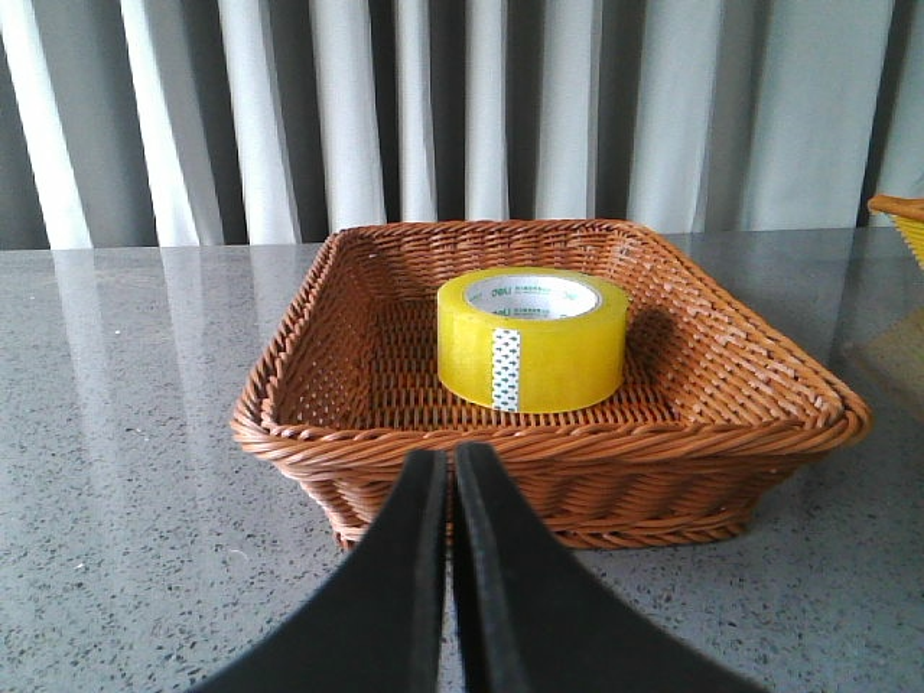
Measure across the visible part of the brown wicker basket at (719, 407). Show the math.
True span ≈ 23.9 cm
Edge pixels: (251, 378), (847, 388)
Span in pixels = √((847 − 251)² + (388 − 378)²) = 596 px
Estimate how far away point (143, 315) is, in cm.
56.6
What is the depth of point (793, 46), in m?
0.73
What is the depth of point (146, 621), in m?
0.26
